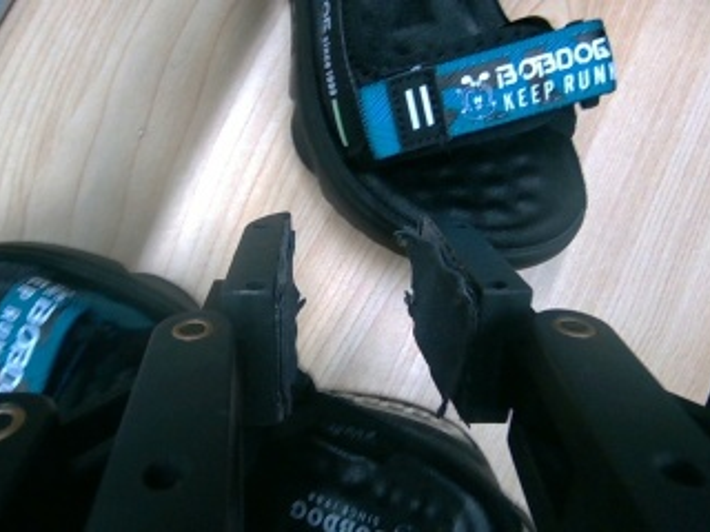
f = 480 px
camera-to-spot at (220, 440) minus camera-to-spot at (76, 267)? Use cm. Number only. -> -7.8
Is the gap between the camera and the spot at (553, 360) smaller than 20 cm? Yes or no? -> yes
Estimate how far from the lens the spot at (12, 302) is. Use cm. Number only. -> 11.7
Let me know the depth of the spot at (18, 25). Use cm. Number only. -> 16.5
